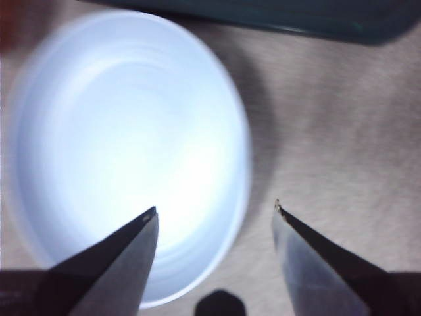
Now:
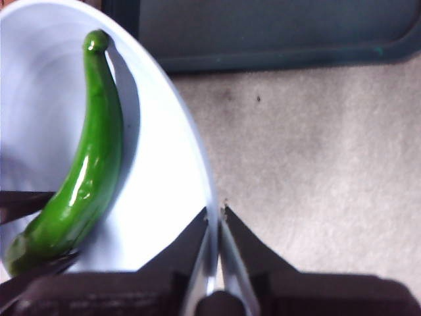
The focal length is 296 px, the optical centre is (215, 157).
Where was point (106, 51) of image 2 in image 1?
out of view
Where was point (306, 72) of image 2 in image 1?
[276, 36]
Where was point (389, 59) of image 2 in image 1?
[365, 39]
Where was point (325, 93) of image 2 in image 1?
[292, 63]
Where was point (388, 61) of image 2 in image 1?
[363, 41]
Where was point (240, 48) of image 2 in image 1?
out of view
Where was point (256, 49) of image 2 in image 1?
out of view
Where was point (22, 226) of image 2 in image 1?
out of view
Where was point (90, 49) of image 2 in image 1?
out of view
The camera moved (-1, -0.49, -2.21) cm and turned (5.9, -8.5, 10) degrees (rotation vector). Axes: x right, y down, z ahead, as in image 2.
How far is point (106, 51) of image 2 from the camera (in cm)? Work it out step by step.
In image 1: out of view, so can't triangulate
Depth ~ 14.2 cm
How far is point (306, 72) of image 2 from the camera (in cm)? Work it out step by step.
In image 1: (276, 36)
Lens distortion: small
With the camera's turn undone = (276, 36) rotated by (-5.9, 8.5, -10) degrees = (300, 54)
Parallax in y = 54 - 72 = -18 px
Pixels from centre = 54 - 157 = -103 px
Depth = (focal length * move down - pixels from centre * move ahead) / parallax = (296 * (-0.49) - (-103) * (-2.21)) / (-18) = (-145.04 - 227.63) / (-18) = -372.67 / (-18) = 20.7 cm
